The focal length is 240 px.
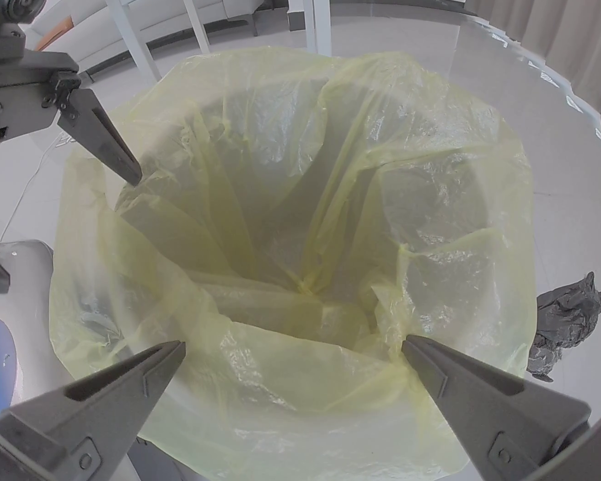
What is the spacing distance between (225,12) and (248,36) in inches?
6.98

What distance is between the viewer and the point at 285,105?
0.163 metres

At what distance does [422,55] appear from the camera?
68.8cm

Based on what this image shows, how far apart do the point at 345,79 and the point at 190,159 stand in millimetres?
124

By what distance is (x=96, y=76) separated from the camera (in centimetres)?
113.4

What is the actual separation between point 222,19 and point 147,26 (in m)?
0.430

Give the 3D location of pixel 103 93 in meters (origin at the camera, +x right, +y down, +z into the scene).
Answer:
(-1.081, -0.793, 0.905)

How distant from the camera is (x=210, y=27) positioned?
1.008 m

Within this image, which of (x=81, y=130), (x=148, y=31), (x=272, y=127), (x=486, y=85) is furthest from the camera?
(x=148, y=31)

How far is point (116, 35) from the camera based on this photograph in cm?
80.6

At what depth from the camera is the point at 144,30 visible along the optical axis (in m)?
0.818

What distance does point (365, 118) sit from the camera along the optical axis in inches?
5.87

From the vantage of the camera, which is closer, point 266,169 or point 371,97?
point 371,97

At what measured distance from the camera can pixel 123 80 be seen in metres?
0.937

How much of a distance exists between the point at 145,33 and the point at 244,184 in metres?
1.433

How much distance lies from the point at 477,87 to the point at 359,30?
25.41 inches

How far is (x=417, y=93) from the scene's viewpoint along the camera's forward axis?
0.125m

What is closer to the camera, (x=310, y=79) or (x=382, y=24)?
(x=310, y=79)

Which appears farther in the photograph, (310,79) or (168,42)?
(168,42)

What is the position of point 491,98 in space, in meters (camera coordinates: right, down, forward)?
(0.595, -0.424, 0.534)

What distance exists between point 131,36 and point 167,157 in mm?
388

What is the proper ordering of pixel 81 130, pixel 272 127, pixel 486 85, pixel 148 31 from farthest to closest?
pixel 148 31 > pixel 486 85 > pixel 272 127 > pixel 81 130

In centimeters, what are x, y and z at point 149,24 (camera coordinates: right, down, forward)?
(-77.6, -110.8, 79.4)
